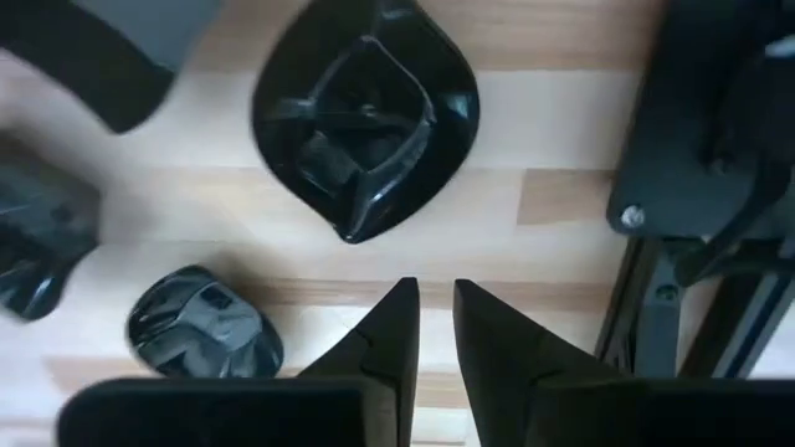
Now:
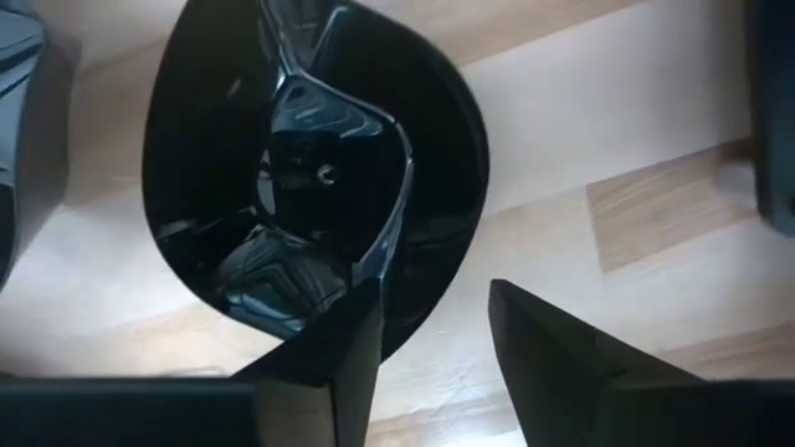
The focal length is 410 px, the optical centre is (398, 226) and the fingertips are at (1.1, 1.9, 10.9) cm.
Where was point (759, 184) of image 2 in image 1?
[610, 198]
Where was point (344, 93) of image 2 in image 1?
[398, 62]
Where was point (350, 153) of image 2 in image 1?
[389, 100]
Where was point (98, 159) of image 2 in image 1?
[214, 47]
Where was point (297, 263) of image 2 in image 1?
[334, 158]
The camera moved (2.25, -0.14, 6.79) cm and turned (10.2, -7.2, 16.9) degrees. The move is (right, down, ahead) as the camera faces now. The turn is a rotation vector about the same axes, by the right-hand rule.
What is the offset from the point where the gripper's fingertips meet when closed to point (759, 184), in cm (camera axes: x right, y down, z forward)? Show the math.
In image 1: (610, 198)
Lens distortion: small
Without the rotation = (610, 198) rotated by (-10.2, 7.2, -16.9) degrees = (669, 198)
Parallax in x = 669 − 759 = -90 px
Pixels from centre = 669 − 398 = 271 px
Depth = (focal length × move right − pixels from centre × move ahead) / parallax = (410 × 2.25 − 271 × 6.79) / (-90) = (922.5 − 1840.09) / (-90) = -917.59 / (-90) = 10.2 cm
Right of the camera = (x − centre x) × depth / focal length = (759 − 398) × 10.2 / 410 = 9.0 cm
Down from the camera = (y − centre y) × depth / focal length = (184 − 226) × 10.2 / 410 = -1.0 cm
Offset = (right, down, depth) − fingertips = (9.0, -1.0, 10.2) − (1.1, 1.9, 10.9) = (7.9, -2.9, -0.7) cm
Is that point where the fingertips would close? no
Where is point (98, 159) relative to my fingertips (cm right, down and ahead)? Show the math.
In image 1: (214, 47)
Lens distortion: small
Without the rotation = (214, 47) rotated by (-10.2, 7.2, -16.9) degrees = (250, 181)
Parallax in x = 250 − 98 = 152 px
Pixels from centre = 250 − 398 = -148 px
Depth = (focal length × move right − pixels from centre × move ahead) / parallax = (410 × 2.25 − (-148) × 6.79) / 152 = (922.5 − (-1004.92)) / 152 = 1927.42 / 152 = 12.7 cm
Right of the camera = (x − centre x) × depth / focal length = (98 − 398) × 12.7 / 410 = -9.3 cm
Down from the camera = (y − centre y) × depth / focal length = (159 − 226) × 12.7 / 410 = -2.1 cm
Offset = (right, down, depth) − fingertips = (-9.3, -2.1, 12.7) − (1.1, 1.9, 10.9) = (-10.4, -4.0, 1.8) cm
Is that point where the fingertips would close? no
